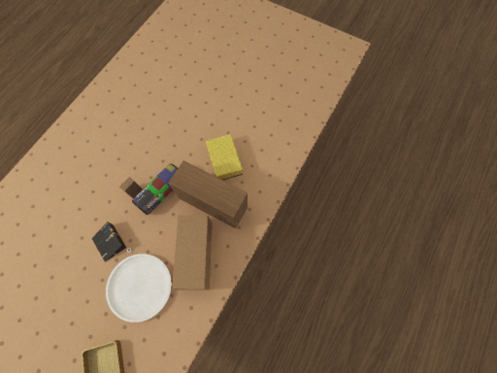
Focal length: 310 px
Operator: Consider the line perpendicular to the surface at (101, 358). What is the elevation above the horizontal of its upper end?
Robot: 90°
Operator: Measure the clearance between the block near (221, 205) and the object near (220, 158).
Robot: 24 mm
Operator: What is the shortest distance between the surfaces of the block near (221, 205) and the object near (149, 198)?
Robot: 10 mm
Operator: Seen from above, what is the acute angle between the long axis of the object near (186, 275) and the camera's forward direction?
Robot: 0°
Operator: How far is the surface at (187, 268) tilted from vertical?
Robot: 90°
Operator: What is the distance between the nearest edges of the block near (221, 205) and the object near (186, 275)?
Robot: 16 mm
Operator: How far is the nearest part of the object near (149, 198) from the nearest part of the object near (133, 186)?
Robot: 15 mm
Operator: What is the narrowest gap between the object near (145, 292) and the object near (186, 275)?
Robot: 19 mm
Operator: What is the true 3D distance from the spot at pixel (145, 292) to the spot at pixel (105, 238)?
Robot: 161 mm
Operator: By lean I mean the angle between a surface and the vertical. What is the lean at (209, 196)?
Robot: 89°
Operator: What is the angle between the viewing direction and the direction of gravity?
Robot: 20°
